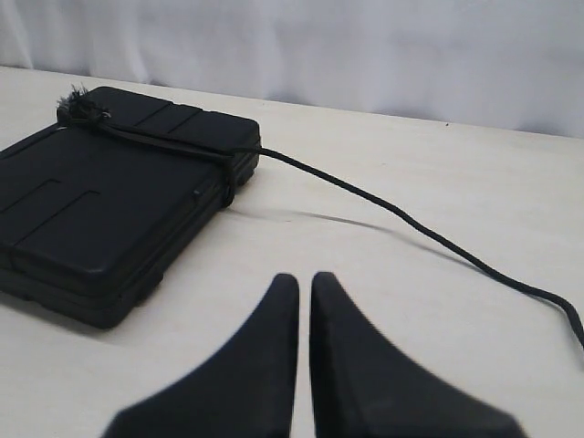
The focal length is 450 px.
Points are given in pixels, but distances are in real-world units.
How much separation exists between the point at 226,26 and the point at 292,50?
0.340 ft

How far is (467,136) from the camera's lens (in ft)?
2.18

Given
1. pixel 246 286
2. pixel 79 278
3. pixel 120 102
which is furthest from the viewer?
pixel 120 102

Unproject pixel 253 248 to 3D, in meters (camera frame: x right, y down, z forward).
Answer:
(-0.035, 0.045, 0.417)

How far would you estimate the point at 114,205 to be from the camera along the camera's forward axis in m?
0.36

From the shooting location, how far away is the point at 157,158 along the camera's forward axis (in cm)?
42.2

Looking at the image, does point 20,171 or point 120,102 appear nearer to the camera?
point 20,171

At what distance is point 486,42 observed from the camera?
0.63 metres

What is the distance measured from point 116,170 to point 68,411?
200mm

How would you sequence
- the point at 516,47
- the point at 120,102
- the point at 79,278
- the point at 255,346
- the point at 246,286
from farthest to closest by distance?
the point at 516,47 > the point at 120,102 > the point at 246,286 > the point at 79,278 > the point at 255,346

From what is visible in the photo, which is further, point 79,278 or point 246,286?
point 246,286

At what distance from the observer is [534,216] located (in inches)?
19.64

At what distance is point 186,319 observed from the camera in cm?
34.3

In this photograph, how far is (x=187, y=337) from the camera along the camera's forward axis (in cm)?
33.1

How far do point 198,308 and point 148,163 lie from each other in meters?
0.14

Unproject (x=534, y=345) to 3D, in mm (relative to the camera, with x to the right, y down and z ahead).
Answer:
(187, 112, 350)

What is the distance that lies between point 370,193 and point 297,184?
85 millimetres

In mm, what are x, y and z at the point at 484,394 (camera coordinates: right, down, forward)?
(133, 133, 311)

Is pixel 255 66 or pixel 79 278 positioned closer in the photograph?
pixel 79 278

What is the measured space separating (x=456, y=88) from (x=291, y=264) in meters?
0.43

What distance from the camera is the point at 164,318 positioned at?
34.3cm

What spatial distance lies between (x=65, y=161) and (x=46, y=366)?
183 millimetres

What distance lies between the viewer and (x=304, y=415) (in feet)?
0.96
